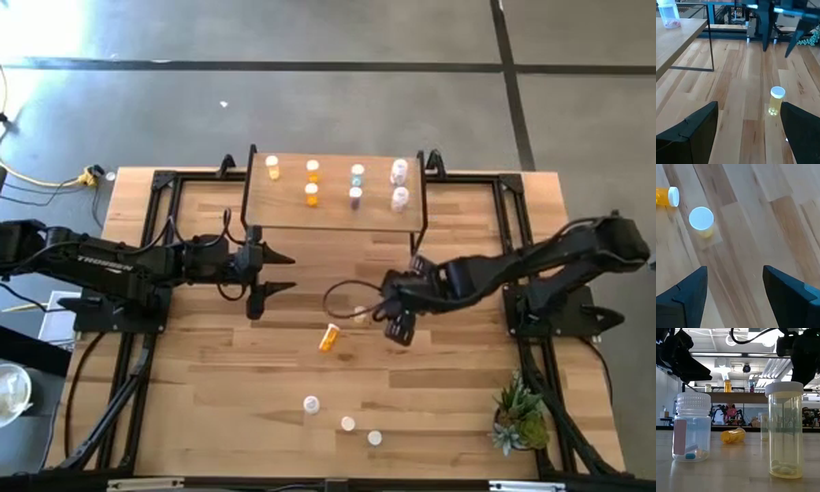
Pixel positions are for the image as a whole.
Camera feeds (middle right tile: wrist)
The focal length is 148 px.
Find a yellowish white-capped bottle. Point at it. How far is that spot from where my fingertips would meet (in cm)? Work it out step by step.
Where the fingertips would meet: at (737, 271), depth ≈ 10.9 cm
Yellowish white-capped bottle: at (701, 219), depth ≈ 15.7 cm
Forward = object depth − fingertip depth = 15.7 − 10.9 = 4.8 cm
Right of the fingertips ≈ -3.4 cm
Down from the fingertips ≈ -4.6 cm
Total distance = √(forward² + right² + down²) = √(4.8² + (-3.4)² + (-4.6)²) = 7.5 cm
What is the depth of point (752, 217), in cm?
22.4
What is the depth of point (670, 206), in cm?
21.9
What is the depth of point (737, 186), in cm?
22.9
